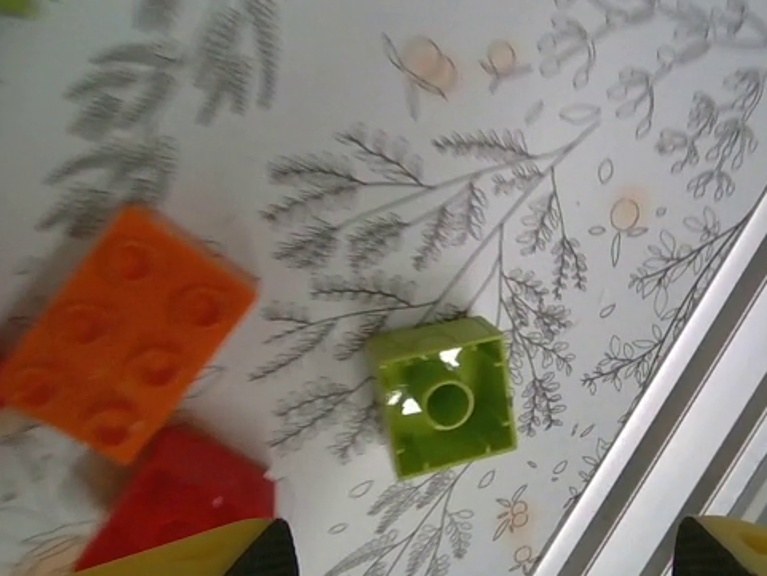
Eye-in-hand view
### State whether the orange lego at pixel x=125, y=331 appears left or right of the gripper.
Left, as far as I can tell.

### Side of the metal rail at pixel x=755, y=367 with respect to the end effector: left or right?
That's right.

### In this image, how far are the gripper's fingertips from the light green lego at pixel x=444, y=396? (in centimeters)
It measures 6.2 cm.

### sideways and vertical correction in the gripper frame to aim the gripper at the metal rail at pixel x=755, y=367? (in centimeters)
Move the gripper 9.0 cm right and 3.1 cm down.

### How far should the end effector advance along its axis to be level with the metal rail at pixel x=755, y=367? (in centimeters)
Around 10.7 cm to go.

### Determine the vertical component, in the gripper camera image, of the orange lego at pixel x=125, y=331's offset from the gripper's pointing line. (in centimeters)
Should be 1.4 cm up.

